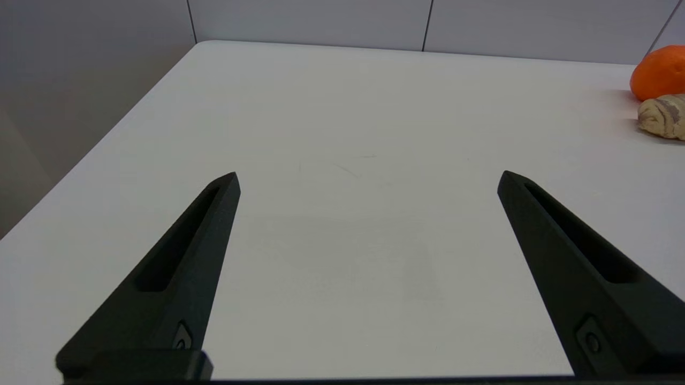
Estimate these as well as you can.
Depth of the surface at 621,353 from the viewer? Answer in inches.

2.6 inches.

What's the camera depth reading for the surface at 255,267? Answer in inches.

9.6 inches.

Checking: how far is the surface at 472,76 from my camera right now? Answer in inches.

21.2 inches.

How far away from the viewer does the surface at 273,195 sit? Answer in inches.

11.9 inches.

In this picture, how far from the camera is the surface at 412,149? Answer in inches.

14.6 inches.

